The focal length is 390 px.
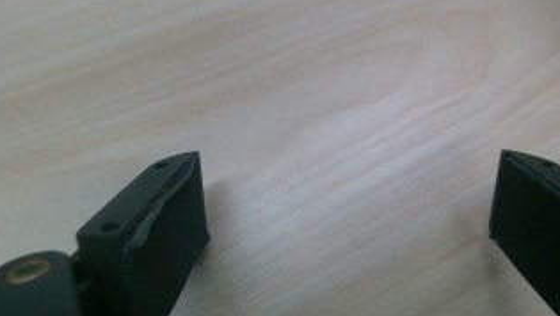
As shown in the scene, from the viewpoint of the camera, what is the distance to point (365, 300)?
10.1 centimetres

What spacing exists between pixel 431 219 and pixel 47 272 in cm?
9.0

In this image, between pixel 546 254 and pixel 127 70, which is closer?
pixel 546 254

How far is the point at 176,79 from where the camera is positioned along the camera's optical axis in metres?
0.125

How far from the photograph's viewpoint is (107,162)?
11.7 cm

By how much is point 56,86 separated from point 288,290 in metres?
0.095

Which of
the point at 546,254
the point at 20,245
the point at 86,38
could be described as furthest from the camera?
the point at 86,38

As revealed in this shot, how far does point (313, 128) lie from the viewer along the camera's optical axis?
0.385 ft

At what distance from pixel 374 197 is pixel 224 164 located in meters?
0.045

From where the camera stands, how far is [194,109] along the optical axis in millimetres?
121

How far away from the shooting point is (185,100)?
0.401 ft

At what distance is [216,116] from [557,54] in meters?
0.115

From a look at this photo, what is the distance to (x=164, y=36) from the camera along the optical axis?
13.0cm

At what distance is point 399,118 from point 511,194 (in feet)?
0.148

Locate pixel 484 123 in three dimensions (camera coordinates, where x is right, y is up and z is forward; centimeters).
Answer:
(6.4, 1.1, 11.5)

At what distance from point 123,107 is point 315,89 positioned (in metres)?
0.060

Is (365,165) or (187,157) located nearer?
(187,157)

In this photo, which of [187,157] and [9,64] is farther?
[9,64]

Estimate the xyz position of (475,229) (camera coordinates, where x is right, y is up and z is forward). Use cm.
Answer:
(5.5, -2.0, 10.5)

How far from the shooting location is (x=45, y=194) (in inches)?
4.52

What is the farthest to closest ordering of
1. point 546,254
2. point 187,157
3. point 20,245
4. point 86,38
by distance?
point 86,38, point 20,245, point 187,157, point 546,254

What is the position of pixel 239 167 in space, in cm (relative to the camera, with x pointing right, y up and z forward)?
(-1.2, -0.3, 11.4)

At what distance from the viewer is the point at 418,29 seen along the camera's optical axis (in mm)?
127
